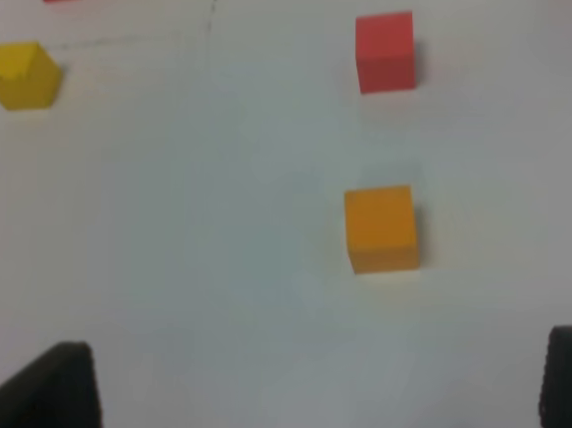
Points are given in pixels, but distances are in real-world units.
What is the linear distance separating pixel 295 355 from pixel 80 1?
1.304 ft

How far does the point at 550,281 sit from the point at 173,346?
0.227 metres

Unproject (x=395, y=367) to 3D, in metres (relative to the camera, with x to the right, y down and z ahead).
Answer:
(0.062, 0.087, 0.345)

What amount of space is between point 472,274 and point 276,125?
0.588 feet

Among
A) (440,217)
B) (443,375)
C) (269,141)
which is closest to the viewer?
(443,375)

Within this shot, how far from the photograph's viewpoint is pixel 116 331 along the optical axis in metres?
0.386

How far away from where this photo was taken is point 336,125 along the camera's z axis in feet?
1.447

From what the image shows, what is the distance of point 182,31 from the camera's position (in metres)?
0.521

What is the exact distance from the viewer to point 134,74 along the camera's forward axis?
1.653ft

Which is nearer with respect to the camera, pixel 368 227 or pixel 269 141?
pixel 368 227

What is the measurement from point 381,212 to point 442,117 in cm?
11.3

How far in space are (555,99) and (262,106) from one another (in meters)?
0.208

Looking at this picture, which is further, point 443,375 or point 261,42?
point 261,42

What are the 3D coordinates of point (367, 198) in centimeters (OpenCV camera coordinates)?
(4.9, -1.0, 36.2)

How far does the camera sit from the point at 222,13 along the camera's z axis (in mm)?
524

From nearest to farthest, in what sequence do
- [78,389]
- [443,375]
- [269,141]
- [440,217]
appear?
[78,389]
[443,375]
[440,217]
[269,141]

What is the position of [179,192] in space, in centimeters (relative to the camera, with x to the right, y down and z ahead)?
(-7.6, -1.6, 43.4)

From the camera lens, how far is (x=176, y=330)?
0.380m

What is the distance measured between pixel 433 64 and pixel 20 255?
32.8cm

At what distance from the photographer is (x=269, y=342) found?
365mm

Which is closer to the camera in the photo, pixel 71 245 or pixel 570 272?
pixel 570 272

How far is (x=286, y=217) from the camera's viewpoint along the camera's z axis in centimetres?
40.7

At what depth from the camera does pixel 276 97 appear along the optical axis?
1.525 feet
